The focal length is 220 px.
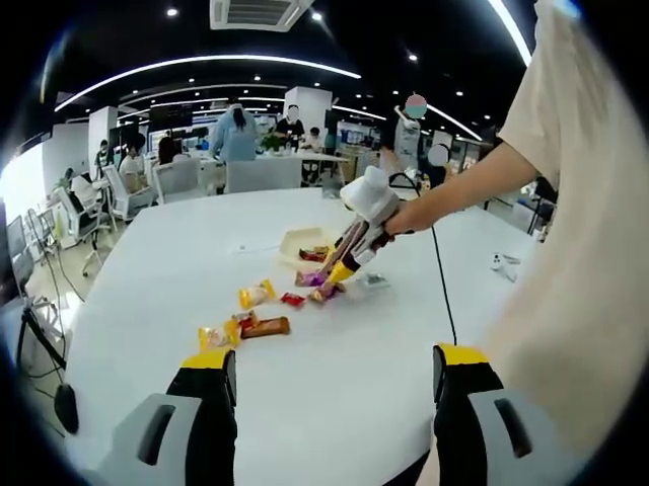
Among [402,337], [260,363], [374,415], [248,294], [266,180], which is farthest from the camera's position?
[266,180]

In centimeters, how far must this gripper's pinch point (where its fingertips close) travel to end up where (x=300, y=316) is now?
26.4

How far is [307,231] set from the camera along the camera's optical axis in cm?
62.3

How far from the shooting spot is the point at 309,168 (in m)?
3.985

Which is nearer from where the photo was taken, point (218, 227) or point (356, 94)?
point (218, 227)

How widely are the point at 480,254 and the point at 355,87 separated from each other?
223.40 inches

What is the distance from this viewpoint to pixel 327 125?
11.352ft

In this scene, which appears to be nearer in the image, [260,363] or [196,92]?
[260,363]

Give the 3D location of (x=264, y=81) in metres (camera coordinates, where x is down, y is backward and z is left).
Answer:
(-4.500, -4.224, 1.757)

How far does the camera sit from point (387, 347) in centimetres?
32.7

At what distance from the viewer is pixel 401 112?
134.2 centimetres

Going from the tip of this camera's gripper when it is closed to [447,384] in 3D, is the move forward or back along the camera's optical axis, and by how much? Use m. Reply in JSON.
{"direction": "back", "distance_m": 0.057}

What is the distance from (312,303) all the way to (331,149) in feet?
13.161

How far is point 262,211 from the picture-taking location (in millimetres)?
811

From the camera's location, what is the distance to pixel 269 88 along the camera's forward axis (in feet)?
15.835

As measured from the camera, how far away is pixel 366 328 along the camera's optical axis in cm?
36.4

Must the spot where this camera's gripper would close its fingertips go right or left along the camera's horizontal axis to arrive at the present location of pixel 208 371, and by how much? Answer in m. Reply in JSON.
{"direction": "left", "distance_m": 0.052}

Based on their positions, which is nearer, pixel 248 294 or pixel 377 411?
pixel 377 411

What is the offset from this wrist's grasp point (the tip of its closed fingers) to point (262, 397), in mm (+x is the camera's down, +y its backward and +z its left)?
(147, -104, 88)

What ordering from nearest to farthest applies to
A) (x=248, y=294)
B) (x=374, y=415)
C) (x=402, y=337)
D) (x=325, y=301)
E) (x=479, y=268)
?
(x=374, y=415) < (x=402, y=337) < (x=248, y=294) < (x=325, y=301) < (x=479, y=268)

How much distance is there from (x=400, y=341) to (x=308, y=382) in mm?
173

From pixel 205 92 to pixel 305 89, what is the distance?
9.882 feet

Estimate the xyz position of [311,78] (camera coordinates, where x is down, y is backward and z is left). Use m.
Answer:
(-4.342, -4.145, 0.461)

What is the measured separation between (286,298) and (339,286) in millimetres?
110

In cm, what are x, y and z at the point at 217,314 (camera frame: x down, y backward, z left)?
(11.8, -34.4, 20.7)

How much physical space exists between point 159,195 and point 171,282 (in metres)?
1.566

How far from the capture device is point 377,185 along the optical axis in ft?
0.948
